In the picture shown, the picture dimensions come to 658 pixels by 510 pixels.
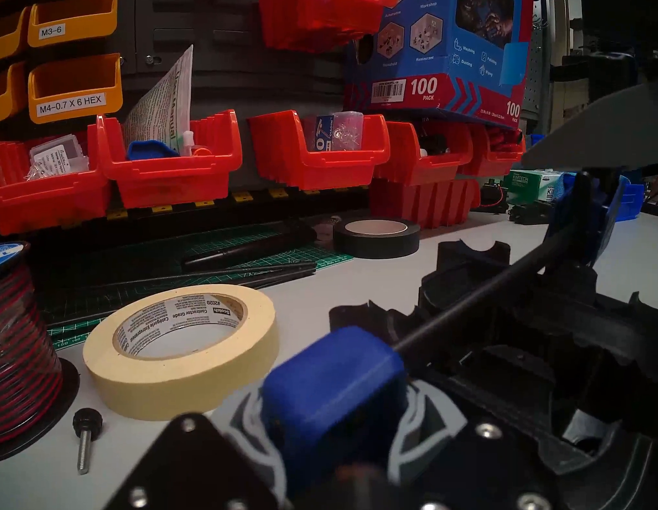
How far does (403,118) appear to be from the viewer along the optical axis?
0.413m

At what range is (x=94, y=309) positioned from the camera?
24.1 cm

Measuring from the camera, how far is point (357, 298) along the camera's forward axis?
26.4cm

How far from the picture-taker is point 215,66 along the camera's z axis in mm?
387

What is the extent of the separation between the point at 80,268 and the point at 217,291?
0.249 m

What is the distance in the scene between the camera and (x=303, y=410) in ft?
0.247

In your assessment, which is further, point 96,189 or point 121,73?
point 121,73

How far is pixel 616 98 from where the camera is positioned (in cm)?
8.7

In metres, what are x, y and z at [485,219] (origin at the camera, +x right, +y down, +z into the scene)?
(0.277, -0.066, 0.544)

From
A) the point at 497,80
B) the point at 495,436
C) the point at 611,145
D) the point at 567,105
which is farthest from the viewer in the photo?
the point at 567,105

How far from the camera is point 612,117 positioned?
0.091 metres

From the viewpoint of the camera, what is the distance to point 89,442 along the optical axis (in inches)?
4.75

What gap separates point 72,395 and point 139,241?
1.130ft

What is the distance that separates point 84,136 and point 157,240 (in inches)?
8.03

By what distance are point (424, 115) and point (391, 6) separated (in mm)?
127

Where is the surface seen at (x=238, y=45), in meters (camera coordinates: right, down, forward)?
(-0.118, -0.272, 0.391)

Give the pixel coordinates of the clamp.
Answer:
(461, 303)

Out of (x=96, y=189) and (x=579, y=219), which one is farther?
(x=96, y=189)
